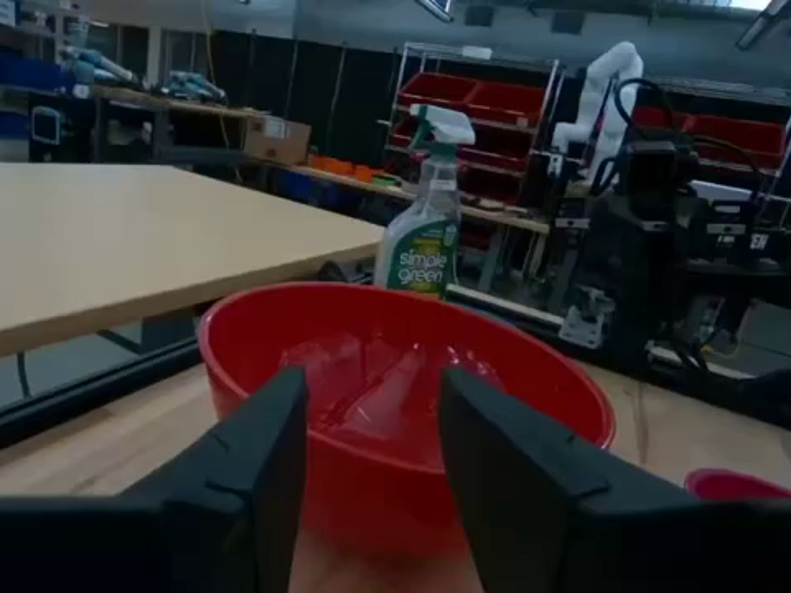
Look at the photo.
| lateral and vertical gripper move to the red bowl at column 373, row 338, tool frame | 2.0cm to the right and 12.2cm down |
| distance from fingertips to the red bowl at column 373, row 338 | 32.8cm |
